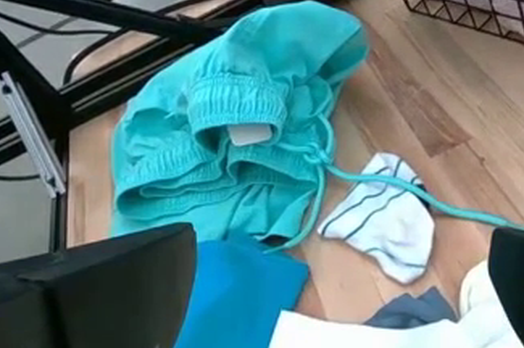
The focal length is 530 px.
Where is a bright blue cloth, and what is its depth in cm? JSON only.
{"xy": [250, 282], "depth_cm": 39.8}
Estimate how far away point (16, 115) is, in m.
0.606
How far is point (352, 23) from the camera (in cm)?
48.5
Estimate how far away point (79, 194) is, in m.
0.597
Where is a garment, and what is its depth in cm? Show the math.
Pixel: (408, 311)
Opposite edges: (372, 317), (448, 302)
Size in pixels = √((448 - 372)² + (317 - 302)²) = 77 px
True size ≈ 5.4 cm
Distance from the camera = focal length · true size / size in pixels = 530 · 5.4 / 77 = 37.2 cm
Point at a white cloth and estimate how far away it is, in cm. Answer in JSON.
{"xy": [382, 221], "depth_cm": 41.8}
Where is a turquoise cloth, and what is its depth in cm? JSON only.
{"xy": [265, 76], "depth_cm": 45.3}
